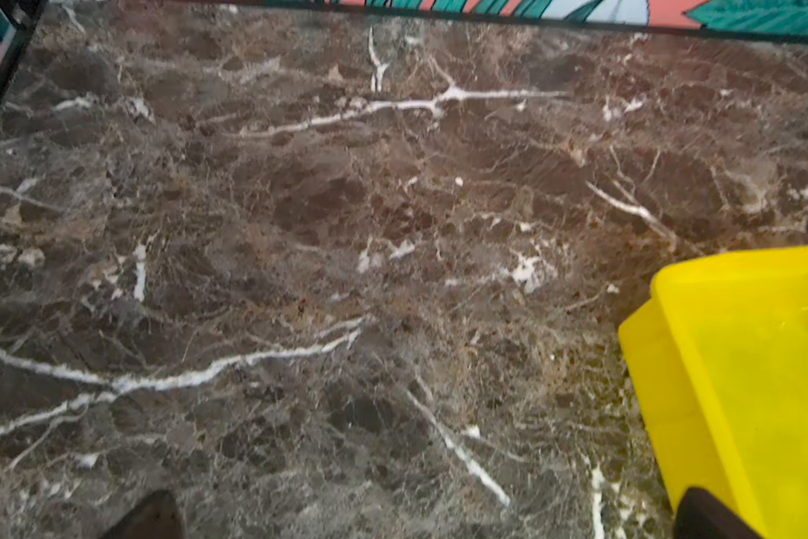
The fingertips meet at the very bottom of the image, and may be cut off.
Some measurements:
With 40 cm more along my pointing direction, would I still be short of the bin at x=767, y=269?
No
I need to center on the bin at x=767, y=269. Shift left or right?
right
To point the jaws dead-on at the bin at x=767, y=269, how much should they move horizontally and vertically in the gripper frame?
20.1 cm right, then 6.4 cm down
